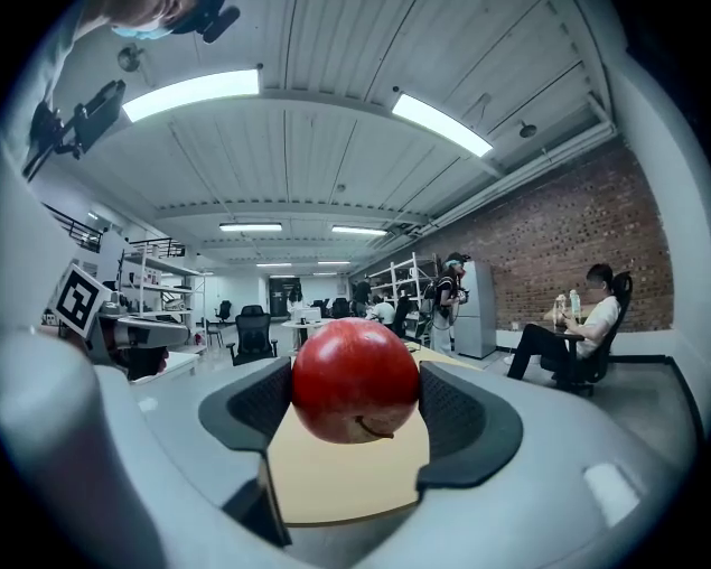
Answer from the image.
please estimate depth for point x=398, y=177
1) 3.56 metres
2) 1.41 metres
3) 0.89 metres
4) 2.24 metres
4) 2.24 metres
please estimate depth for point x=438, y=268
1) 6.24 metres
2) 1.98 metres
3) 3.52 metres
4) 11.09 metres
3) 3.52 metres
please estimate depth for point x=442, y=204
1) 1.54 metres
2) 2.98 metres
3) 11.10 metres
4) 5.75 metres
2) 2.98 metres
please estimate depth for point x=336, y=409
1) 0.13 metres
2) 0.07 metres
2) 0.07 metres
